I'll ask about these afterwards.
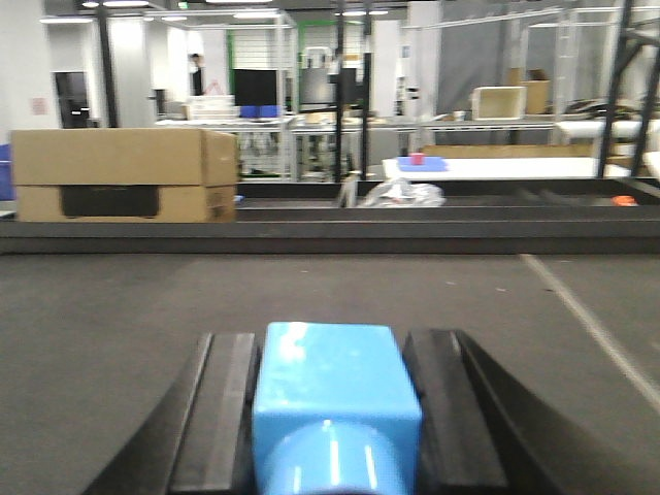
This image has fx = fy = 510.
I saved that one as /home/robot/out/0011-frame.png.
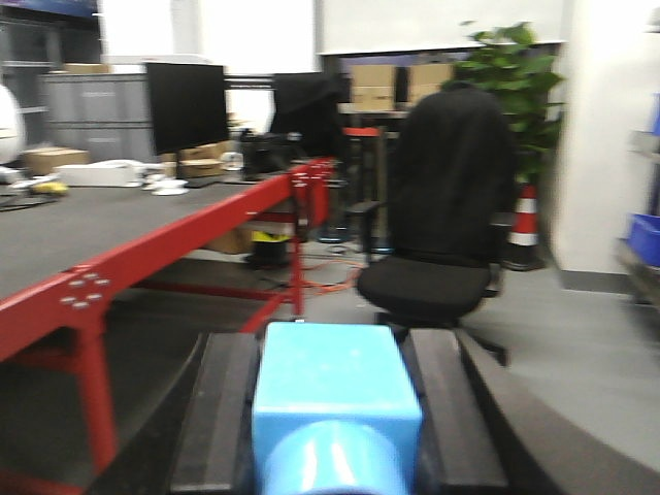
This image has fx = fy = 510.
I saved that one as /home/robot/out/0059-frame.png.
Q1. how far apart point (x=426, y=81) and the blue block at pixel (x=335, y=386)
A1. About 3.142 m.

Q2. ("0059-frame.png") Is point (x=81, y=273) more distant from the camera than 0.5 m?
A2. yes

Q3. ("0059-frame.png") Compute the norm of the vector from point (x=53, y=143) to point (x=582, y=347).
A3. Roughly 2.513 m in a straight line.

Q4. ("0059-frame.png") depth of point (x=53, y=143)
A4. Roughly 2.405 m from the viewpoint.

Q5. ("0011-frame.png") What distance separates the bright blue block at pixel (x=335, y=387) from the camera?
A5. I'd estimate 0.088 m.

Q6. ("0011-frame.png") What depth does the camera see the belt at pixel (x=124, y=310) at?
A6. 0.904 m or so.

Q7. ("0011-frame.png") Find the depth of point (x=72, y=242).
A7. I'd say 1.189 m.

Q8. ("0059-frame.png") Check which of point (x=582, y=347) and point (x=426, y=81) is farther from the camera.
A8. Point (x=426, y=81).

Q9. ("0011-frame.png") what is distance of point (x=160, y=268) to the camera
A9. Point (x=160, y=268) sits about 1.097 m away.

